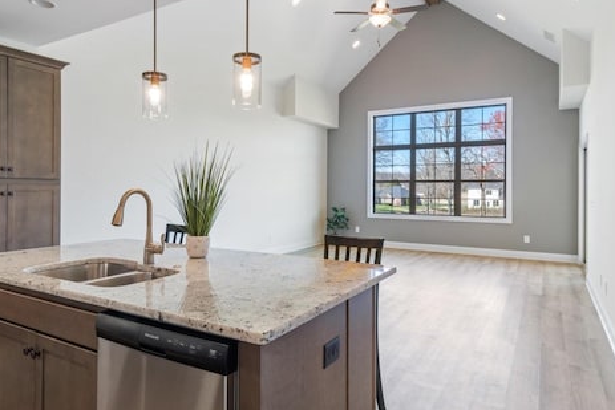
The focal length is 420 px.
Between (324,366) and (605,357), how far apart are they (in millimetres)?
2773

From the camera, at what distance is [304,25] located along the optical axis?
640 cm

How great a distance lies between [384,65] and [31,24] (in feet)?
21.3

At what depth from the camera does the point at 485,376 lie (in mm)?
2896

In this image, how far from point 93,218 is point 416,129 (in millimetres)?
6063

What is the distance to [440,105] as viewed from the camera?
786 centimetres

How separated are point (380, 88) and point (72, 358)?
7.81 meters

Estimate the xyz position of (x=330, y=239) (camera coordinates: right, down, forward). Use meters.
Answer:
(0.14, 0.21, 2.60)

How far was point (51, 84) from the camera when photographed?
3.40 metres

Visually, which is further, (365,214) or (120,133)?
(365,214)

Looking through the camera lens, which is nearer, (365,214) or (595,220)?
(595,220)

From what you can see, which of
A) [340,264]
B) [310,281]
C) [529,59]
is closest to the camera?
[310,281]

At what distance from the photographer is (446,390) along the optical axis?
2.70m

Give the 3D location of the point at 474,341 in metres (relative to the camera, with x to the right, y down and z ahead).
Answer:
(1.34, 1.10, 3.51)

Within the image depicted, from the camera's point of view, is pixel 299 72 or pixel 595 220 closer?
pixel 595 220

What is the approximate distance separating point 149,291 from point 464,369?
235cm

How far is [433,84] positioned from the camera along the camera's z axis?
25.9 ft

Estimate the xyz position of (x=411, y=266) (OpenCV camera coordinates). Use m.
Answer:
(1.57, 0.92, 6.57)

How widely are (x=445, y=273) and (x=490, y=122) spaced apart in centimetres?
315

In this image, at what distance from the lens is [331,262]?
216cm

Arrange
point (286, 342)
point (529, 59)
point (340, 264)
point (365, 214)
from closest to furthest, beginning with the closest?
point (286, 342), point (340, 264), point (529, 59), point (365, 214)

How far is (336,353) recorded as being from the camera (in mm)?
1568

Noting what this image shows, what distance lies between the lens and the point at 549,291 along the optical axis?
5.12 meters
